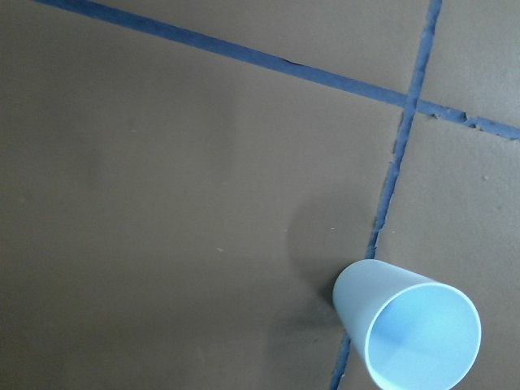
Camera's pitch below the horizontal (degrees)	79°
